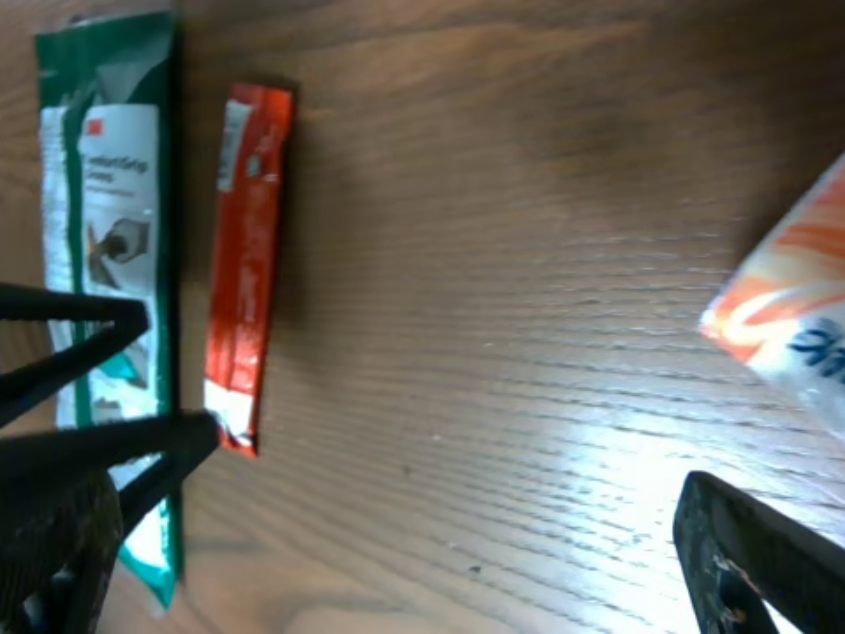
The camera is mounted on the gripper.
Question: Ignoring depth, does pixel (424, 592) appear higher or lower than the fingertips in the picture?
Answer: lower

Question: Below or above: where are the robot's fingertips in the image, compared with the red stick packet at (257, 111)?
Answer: below

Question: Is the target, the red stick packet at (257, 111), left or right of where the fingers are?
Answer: left

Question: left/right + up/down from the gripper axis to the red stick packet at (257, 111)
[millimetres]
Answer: left by 51 mm, up by 52 mm

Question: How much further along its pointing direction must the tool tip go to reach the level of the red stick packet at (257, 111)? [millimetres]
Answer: about 154 mm

